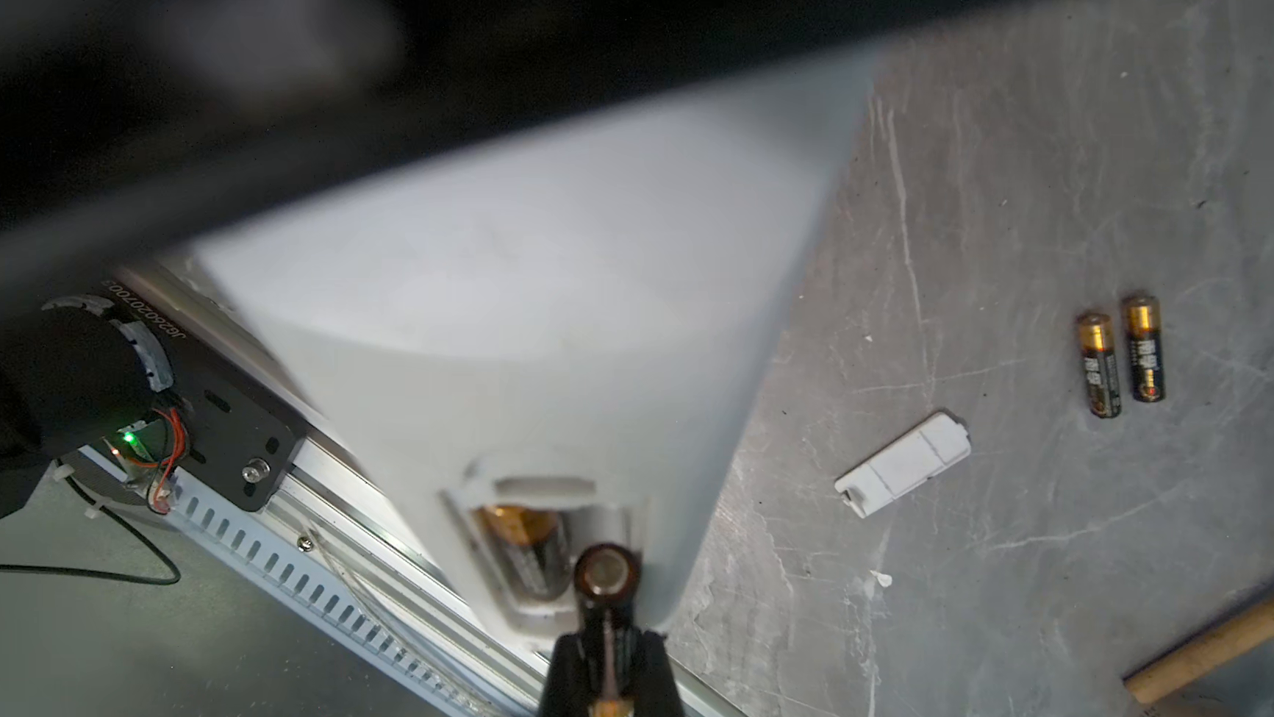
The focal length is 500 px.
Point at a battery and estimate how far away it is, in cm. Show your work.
Position in the image: (1093, 326)
Opposite edges: (1093, 313), (1105, 418)
Span in the image = √((1105 − 1093)² + (418 − 313)²) = 106 px
Physical span ≈ 4.5 cm
Distance = focal length × physical span / span in the image = 500 × 4.5 / 106 = 21.2 cm
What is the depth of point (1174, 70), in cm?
18.1
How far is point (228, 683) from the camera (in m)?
0.354
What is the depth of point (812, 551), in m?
0.265
